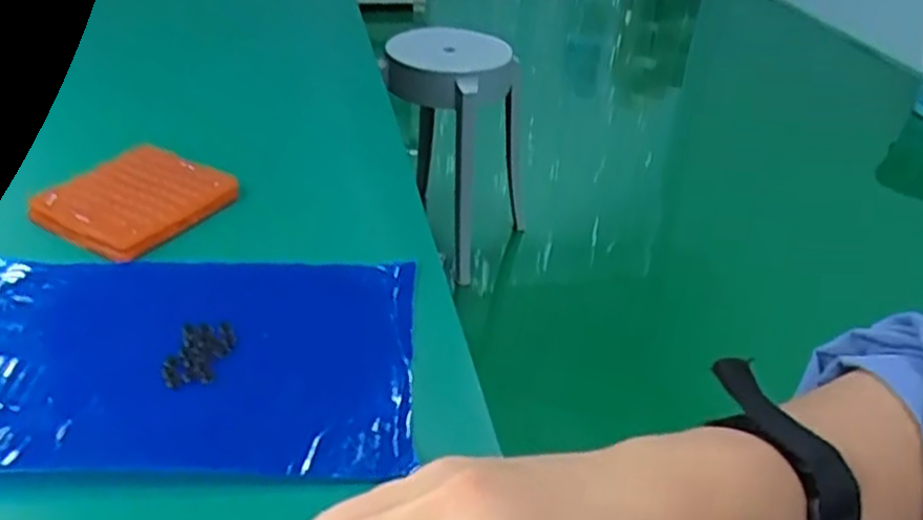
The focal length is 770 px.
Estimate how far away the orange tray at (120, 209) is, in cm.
45.4
